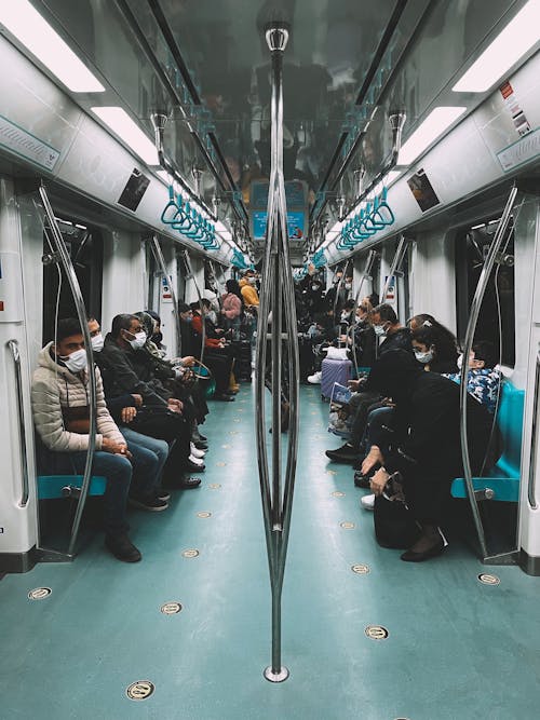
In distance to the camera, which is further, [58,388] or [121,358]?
[121,358]

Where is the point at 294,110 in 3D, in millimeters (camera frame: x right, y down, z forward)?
(161, -1651, 3393)

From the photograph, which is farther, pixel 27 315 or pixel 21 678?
pixel 27 315

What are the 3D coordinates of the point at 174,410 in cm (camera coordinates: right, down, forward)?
(-81, 43, 437)

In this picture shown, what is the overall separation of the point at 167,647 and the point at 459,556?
183cm

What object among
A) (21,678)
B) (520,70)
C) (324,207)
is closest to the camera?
(21,678)

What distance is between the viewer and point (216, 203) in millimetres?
6797

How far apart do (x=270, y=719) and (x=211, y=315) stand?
269 inches

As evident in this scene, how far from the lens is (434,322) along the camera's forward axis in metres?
4.04

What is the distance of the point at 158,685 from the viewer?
2.05 meters

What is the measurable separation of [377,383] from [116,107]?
7.95 ft

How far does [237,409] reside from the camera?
728cm

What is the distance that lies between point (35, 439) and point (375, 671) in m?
2.25

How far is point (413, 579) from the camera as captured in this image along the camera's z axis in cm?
289

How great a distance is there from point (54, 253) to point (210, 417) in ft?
13.0

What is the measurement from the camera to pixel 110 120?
337cm

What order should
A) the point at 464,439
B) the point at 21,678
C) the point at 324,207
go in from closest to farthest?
the point at 21,678 < the point at 464,439 < the point at 324,207

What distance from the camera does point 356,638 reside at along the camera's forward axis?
7.74ft

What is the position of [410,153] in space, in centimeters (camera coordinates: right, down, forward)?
(116, -170, 422)

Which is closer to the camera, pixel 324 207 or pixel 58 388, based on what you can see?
pixel 58 388

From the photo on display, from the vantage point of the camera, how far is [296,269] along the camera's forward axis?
19.6 meters

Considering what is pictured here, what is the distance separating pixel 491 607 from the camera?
8.57ft

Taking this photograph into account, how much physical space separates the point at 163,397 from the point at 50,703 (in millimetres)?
2813
